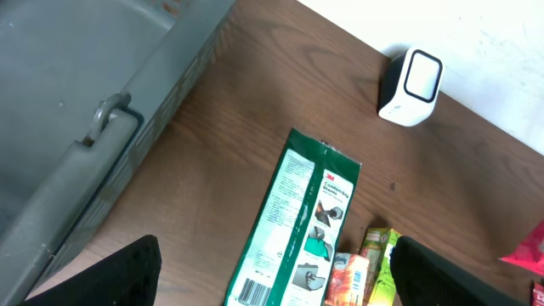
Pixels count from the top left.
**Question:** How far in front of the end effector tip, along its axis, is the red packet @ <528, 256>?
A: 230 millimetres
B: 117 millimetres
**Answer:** B: 117 millimetres

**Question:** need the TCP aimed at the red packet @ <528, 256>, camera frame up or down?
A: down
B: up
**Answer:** A: down

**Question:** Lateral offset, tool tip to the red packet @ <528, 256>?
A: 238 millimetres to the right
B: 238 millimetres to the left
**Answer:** A: 238 millimetres to the right

